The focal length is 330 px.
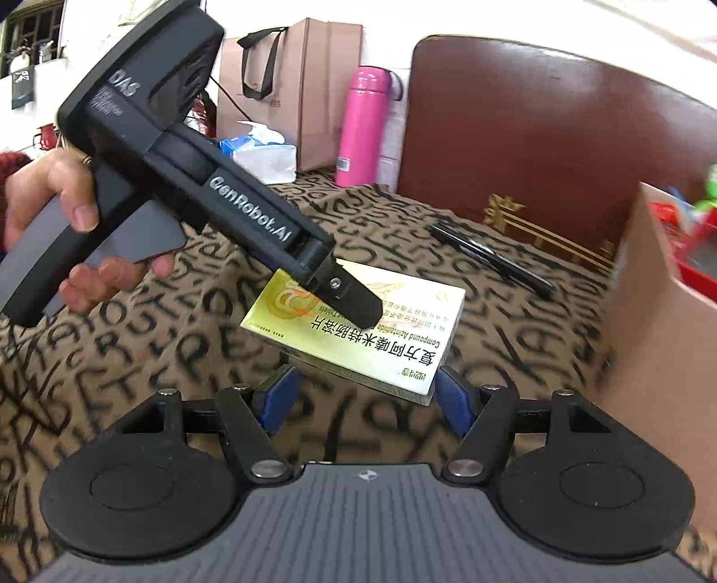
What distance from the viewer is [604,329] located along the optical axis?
0.210 m

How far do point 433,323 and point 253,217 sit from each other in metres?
0.089

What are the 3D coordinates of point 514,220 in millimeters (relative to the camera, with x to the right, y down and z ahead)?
(189, -89, 397)

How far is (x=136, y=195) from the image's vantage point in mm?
121

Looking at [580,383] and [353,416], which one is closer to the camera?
[353,416]

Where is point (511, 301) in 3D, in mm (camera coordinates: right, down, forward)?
(121, 9, 264)

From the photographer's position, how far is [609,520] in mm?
34

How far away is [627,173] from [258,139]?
0.509 meters

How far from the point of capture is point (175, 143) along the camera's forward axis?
97 millimetres

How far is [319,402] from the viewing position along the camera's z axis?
0.559 feet

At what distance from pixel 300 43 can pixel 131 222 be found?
17.13 inches

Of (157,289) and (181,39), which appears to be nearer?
(181,39)

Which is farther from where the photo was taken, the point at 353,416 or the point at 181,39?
the point at 353,416

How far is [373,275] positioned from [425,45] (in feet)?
1.314

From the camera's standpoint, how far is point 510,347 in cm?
21.8

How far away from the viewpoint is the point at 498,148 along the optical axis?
14.85 inches

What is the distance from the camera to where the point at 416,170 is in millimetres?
478

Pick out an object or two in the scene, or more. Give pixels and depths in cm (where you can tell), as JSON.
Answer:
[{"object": "cardboard box", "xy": [663, 323]}, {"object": "medicine box", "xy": [372, 332], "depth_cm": 14.7}]
